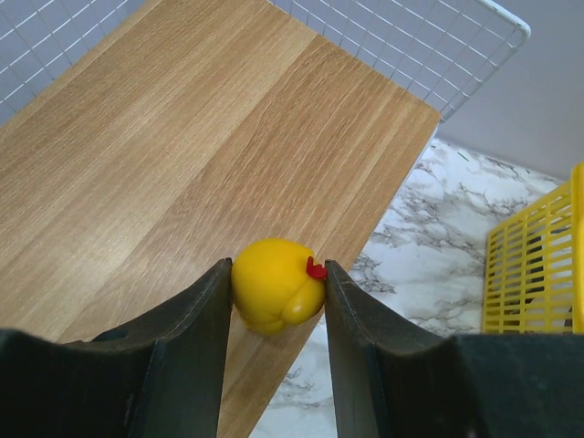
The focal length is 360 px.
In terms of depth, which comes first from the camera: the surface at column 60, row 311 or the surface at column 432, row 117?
surface at column 60, row 311
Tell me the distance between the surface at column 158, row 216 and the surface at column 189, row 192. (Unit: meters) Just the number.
0.020
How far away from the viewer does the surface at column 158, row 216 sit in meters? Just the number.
0.178
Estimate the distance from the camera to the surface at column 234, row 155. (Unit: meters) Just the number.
0.195
